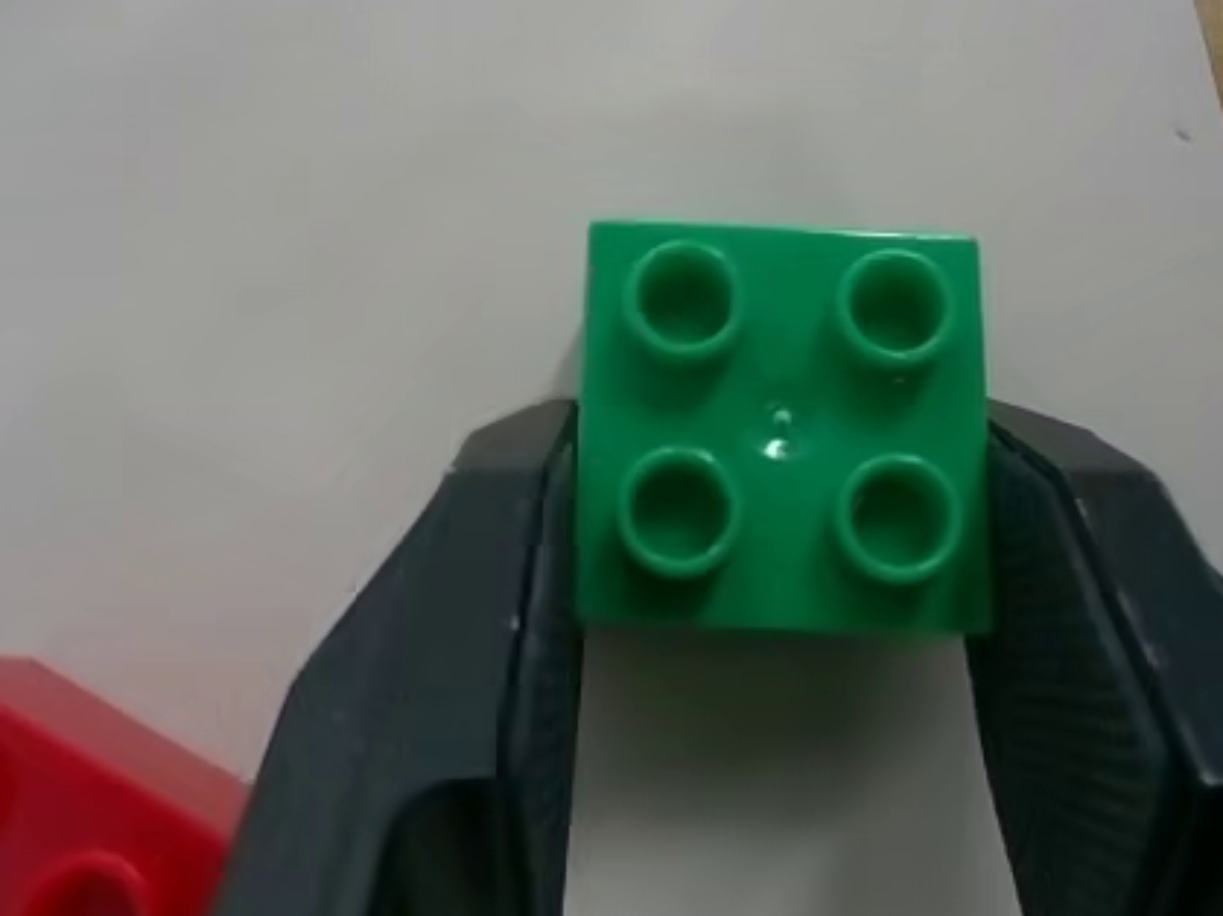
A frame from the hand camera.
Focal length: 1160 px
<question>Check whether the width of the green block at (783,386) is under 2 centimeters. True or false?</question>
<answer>False.</answer>
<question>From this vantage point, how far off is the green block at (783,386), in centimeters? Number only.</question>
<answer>9.1</answer>
